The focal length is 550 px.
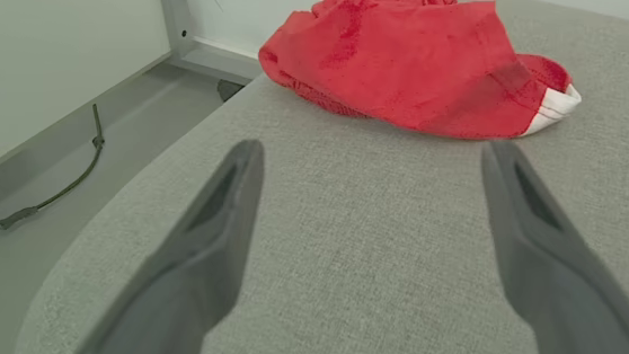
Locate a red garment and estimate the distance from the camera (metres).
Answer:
(413,58), 0.326 metres

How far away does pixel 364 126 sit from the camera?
351mm

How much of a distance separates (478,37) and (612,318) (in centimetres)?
26.0

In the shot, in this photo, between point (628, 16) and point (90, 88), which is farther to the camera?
point (90, 88)

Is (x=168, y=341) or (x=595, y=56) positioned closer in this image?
(x=168, y=341)

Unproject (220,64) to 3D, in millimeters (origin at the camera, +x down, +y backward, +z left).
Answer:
(-193, -944, 161)

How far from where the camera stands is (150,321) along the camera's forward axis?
2.92 inches

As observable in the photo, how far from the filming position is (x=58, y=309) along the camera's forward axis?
0.986 feet

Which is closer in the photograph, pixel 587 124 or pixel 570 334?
pixel 570 334

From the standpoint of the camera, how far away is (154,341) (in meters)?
0.073

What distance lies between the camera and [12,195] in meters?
0.824

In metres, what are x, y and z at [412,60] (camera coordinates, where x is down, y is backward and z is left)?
(-0.071, -0.326, -0.059)

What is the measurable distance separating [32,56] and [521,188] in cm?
77.8

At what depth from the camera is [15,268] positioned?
72.3cm

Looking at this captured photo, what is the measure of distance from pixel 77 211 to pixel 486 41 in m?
0.664

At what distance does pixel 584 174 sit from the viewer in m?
0.299

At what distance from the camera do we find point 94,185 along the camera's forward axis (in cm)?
83.6

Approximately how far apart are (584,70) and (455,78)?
0.455 ft
